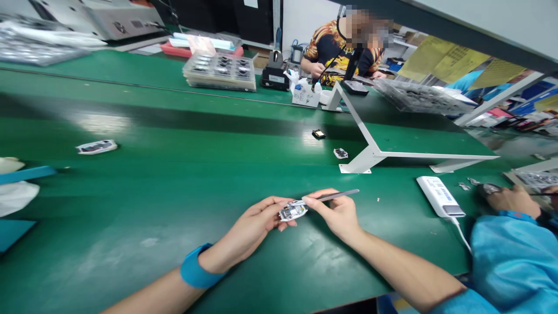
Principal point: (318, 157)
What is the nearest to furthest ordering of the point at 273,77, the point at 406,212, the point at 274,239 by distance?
1. the point at 274,239
2. the point at 406,212
3. the point at 273,77

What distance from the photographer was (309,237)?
0.270 meters

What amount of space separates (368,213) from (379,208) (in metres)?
0.037

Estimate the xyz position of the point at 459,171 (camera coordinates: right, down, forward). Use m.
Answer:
(0.541, 0.073, 0.532)

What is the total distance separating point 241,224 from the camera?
0.207m

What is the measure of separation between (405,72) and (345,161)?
48.9 cm

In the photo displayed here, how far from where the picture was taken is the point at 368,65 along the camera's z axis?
0.884 m

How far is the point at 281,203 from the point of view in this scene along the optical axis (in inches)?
9.95

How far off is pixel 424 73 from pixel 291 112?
1.753ft

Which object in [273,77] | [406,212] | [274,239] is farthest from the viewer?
[273,77]

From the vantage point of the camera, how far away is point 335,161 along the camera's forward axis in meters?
0.421

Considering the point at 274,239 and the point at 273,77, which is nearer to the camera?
the point at 274,239

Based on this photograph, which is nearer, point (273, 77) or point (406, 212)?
point (406, 212)

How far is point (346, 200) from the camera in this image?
0.249 meters

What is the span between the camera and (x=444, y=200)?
375 mm

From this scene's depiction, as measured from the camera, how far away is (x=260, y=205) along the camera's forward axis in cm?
24.7

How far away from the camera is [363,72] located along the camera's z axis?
3.119ft

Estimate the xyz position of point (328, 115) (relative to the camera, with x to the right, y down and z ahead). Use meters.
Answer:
(0.045, -0.259, 0.654)

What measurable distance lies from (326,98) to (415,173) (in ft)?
1.781

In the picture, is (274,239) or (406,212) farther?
(406,212)

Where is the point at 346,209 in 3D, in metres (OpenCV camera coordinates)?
(0.048, 0.122, 0.240)

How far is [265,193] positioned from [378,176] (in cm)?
32.2

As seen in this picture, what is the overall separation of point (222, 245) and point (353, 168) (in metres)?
0.318
